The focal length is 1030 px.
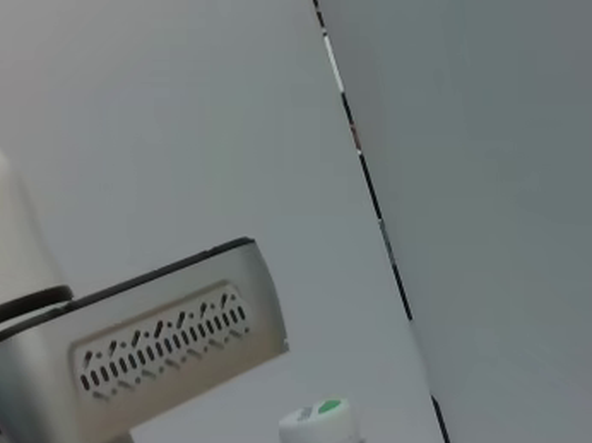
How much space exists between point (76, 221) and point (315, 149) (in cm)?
22.2

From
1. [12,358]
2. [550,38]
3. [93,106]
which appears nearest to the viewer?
[12,358]

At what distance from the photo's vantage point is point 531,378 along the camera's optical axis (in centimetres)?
82.4

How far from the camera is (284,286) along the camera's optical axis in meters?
0.937

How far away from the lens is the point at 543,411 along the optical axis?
2.695 feet

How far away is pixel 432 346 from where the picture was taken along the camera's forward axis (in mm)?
950

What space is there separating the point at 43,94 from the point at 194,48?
0.442ft

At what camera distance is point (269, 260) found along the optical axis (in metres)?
0.934

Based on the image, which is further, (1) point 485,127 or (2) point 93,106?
(2) point 93,106

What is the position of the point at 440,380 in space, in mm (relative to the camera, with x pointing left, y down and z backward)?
(-133, 147, -954)

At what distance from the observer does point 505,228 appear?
2.621 ft

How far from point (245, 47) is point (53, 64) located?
0.167 metres

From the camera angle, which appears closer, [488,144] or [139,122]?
[488,144]

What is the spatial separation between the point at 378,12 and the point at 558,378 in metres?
0.337

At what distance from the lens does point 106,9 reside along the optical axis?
90.6 centimetres

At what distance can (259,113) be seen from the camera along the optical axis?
0.941 meters

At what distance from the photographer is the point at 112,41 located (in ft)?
2.968

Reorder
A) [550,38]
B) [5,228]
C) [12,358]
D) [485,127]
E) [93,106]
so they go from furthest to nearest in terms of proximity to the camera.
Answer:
[93,106] > [485,127] > [550,38] > [5,228] > [12,358]

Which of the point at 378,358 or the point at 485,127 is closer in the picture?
the point at 485,127

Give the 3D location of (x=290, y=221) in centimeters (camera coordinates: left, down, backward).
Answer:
(0.5, 0.0, -94.2)

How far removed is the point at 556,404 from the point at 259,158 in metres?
0.339

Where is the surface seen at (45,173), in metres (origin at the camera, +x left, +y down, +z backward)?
(0.206, -0.040, -0.879)

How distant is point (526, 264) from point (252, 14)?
34.8 centimetres
